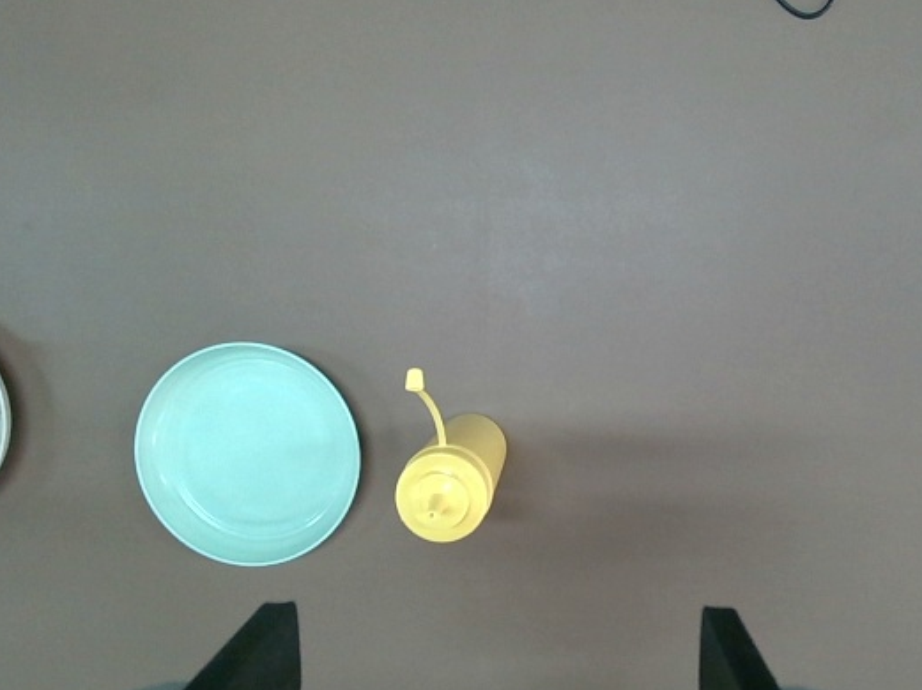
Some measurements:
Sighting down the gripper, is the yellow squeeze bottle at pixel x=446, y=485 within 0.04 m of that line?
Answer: No.
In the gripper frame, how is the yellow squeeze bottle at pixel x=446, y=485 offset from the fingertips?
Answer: Left 0.053 m, down 0.043 m, forward 0.271 m.
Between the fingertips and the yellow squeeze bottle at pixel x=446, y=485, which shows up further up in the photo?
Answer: The yellow squeeze bottle at pixel x=446, y=485.
